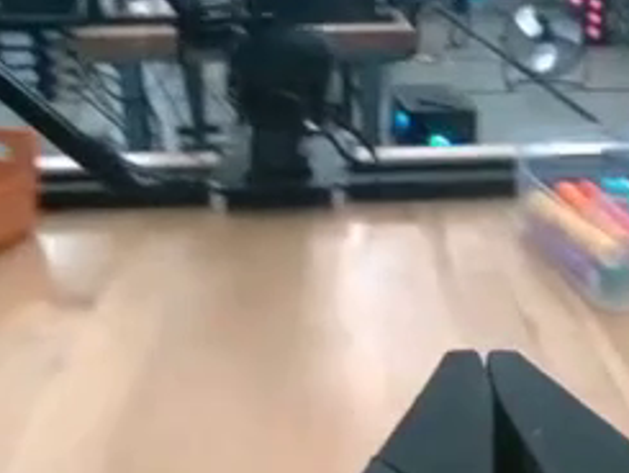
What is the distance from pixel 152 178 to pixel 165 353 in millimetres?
302

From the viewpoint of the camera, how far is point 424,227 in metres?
0.707

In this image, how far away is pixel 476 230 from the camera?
69.6 cm

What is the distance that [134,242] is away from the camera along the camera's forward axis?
27.28 inches

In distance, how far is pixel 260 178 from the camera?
0.760m

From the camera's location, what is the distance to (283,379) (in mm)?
480

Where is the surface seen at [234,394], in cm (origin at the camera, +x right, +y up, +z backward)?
(-4.3, -8.9, -46.7)

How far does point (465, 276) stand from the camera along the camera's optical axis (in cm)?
60.5

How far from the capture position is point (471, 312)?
55.1 cm

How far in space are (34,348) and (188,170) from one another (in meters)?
0.319

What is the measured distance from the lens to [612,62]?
445.6cm

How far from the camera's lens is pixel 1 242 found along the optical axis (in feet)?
2.260

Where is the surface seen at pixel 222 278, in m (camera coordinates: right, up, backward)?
(-0.066, -0.032, -0.618)

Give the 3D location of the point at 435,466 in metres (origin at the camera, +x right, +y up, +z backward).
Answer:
(0.011, -0.020, -0.071)

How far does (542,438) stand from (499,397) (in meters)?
0.011

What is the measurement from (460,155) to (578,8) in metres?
3.974
